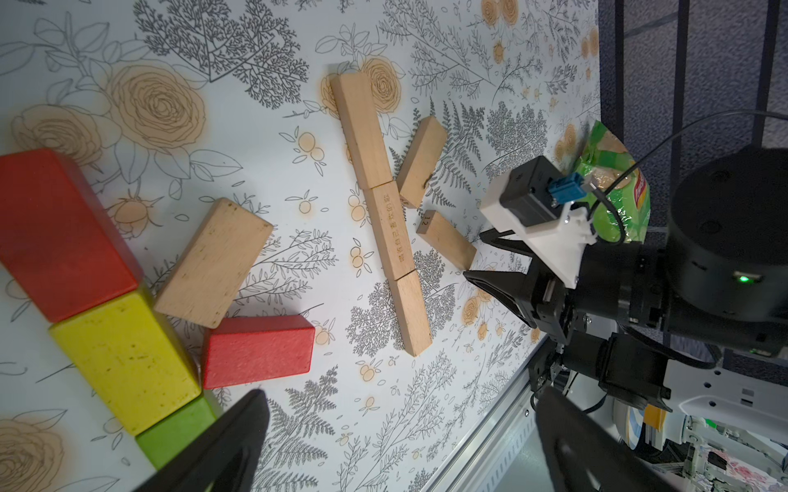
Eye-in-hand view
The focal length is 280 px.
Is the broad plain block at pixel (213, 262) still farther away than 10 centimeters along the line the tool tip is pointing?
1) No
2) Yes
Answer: 1)
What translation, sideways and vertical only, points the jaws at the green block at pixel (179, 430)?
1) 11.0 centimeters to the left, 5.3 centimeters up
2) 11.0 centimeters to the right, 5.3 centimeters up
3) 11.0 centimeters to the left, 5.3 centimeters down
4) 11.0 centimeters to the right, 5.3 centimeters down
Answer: 3)
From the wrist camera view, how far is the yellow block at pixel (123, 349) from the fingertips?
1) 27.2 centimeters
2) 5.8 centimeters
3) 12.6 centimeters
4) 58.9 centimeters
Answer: 3)
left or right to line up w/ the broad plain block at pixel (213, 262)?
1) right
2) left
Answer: 2)
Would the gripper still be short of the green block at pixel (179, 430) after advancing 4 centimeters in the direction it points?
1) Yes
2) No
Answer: 2)
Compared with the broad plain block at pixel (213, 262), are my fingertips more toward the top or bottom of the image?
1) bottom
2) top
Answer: 1)
